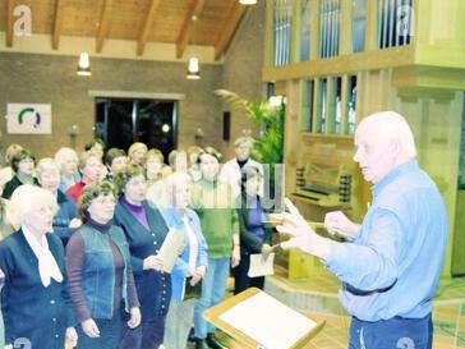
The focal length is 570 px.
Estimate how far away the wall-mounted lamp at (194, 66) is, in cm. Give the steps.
Opposite edges: (193, 56), (193, 79)
Physical size ≈ 38.8 cm
Size in pixels = 79 - 56 = 23 px
Distance from the camera = focal length * physical size / size in pixels = 570 * 38.8 / 23 = 961.6 cm
